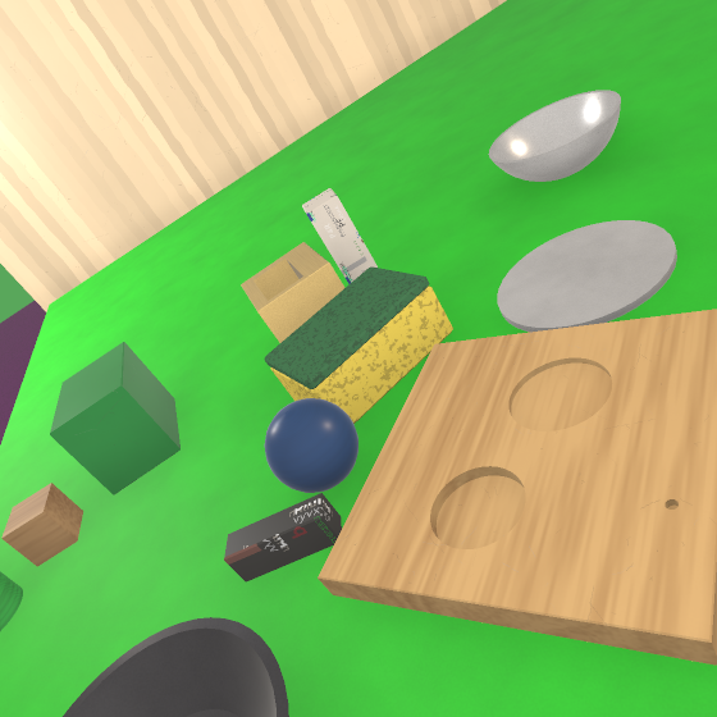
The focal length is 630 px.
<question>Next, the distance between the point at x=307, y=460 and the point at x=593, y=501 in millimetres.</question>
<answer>123</answer>
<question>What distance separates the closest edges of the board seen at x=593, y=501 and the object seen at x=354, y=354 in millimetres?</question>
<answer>13</answer>
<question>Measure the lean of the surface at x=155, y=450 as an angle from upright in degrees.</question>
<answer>0</answer>
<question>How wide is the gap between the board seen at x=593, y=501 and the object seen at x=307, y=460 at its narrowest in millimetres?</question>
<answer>12</answer>
